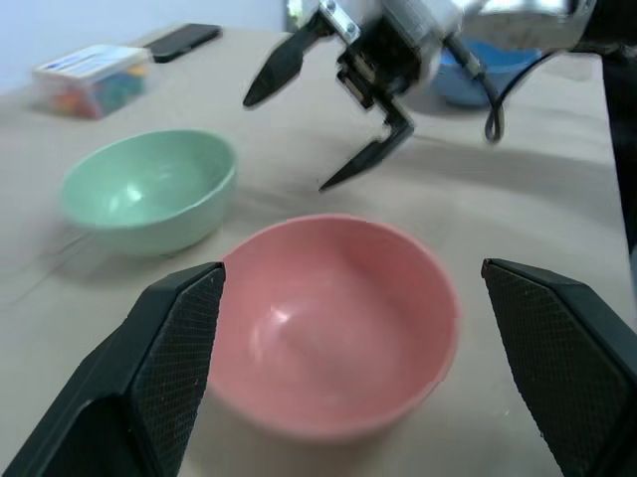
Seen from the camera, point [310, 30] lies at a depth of 0.264 metres.
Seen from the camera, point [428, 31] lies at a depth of 0.240 metres.
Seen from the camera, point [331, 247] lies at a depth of 0.265 metres.
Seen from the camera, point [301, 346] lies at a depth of 0.244 metres.
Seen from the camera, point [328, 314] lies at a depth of 0.257 metres.
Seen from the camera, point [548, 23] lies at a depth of 0.287 metres.
